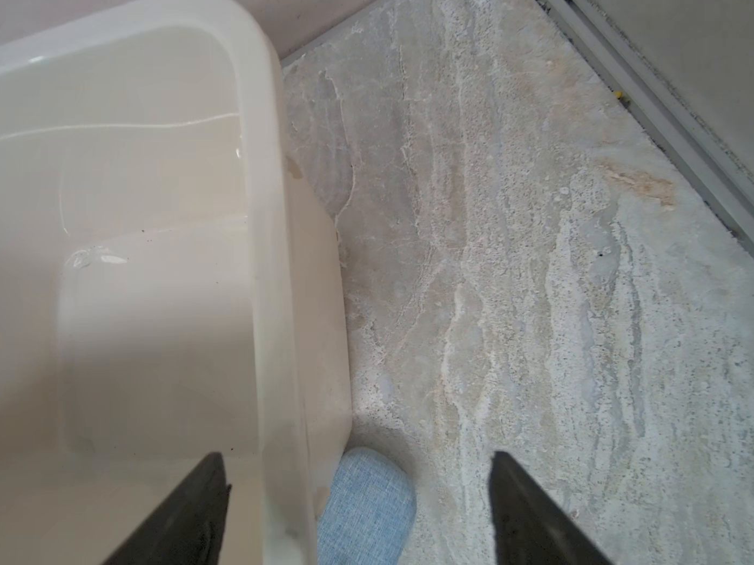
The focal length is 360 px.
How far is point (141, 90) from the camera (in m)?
0.16
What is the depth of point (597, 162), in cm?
27.6
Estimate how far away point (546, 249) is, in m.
0.27
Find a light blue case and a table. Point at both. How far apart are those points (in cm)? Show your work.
Light blue case: at (367, 501), depth ≈ 24.3 cm
Table: at (552, 254), depth ≈ 26.7 cm
Offset across the image ≈ 20.6 cm
Depth offset = 26.7 − 24.3 = 2.4 cm
Distance = √(offset across the image² + depth offset²) = √(20.6² + 2.4²) = 20.7 cm
